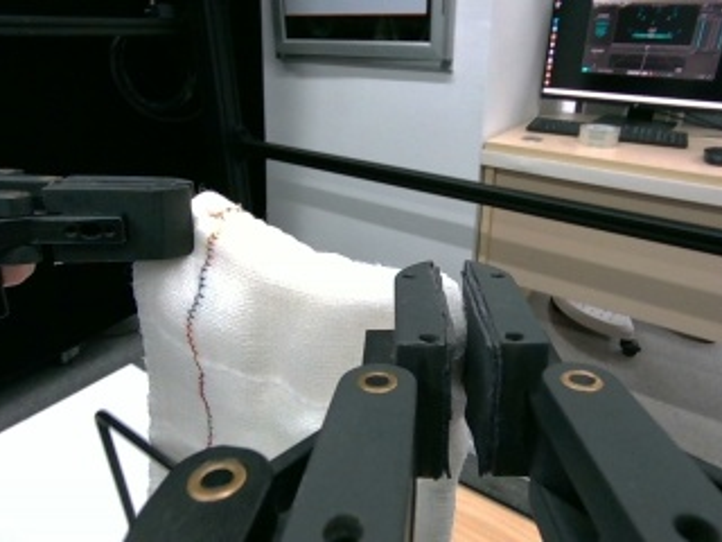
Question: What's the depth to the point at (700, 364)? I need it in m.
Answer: 1.57 m

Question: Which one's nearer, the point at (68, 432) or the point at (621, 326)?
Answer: The point at (68, 432)

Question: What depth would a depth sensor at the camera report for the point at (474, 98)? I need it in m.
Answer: 1.28 m

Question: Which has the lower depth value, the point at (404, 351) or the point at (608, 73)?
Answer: The point at (404, 351)

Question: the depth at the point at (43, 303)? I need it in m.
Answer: 1.60 m

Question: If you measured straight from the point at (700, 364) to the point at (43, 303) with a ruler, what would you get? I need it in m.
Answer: 2.14 m

